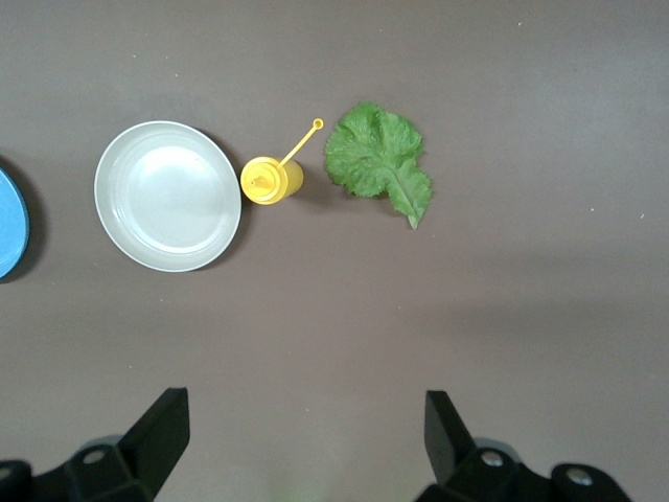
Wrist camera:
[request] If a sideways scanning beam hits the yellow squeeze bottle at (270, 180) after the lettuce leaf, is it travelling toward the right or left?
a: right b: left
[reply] b
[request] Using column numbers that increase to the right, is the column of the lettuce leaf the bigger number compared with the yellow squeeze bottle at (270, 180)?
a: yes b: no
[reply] a
